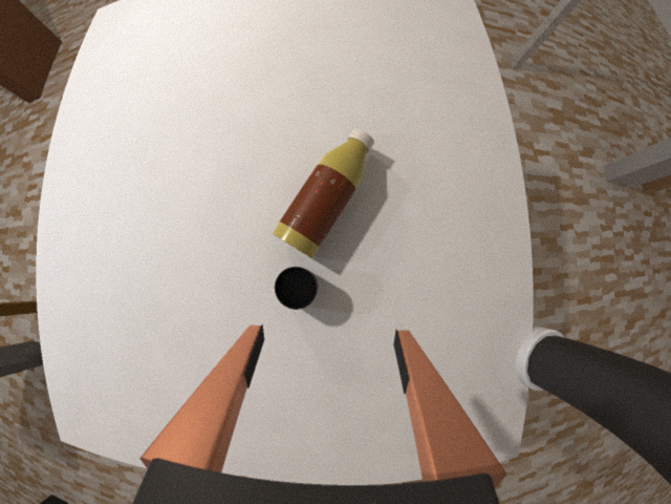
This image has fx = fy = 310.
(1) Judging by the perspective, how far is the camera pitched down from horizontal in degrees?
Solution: 86 deg.
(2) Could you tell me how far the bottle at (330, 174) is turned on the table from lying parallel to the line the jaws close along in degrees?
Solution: 60 deg.
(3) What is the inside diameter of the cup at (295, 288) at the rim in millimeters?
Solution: 43 mm.
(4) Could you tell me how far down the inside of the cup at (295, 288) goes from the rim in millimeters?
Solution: 43 mm.
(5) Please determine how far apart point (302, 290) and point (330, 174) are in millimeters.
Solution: 137 mm.
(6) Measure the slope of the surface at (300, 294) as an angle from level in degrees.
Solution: 0 deg.
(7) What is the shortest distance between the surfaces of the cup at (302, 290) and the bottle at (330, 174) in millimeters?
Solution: 13 mm.
